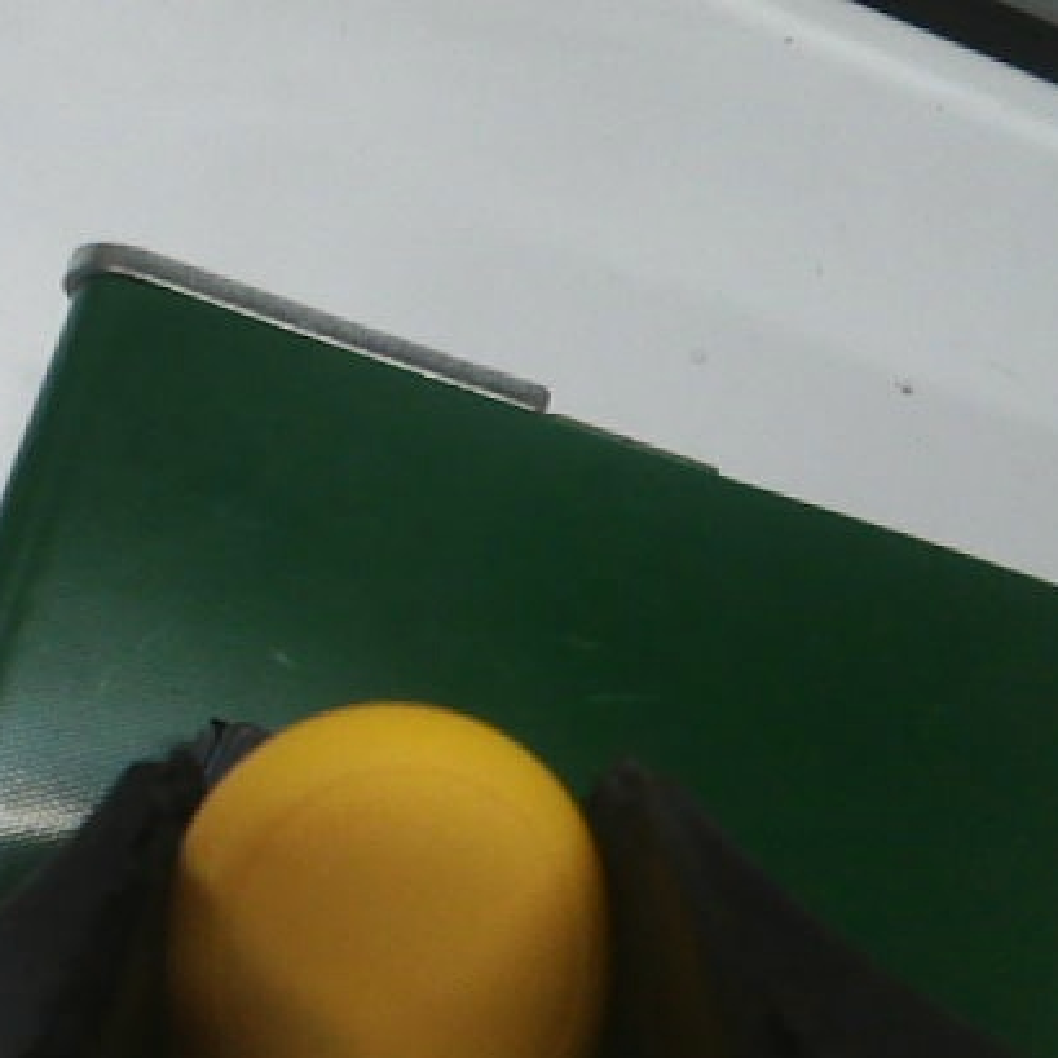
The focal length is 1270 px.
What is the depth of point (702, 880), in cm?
9.7
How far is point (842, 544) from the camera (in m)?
0.22
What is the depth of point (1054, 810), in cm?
21.7
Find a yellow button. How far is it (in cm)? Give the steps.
Pixel: (386, 971)
Endpoints: (172, 957), (606, 957)
Apparent size = 606 - 172 = 434 px
Real size ≈ 3.7 cm
Depth = focal length · real size / apparent size = 1270 · 3.7 / 434 = 10.8 cm
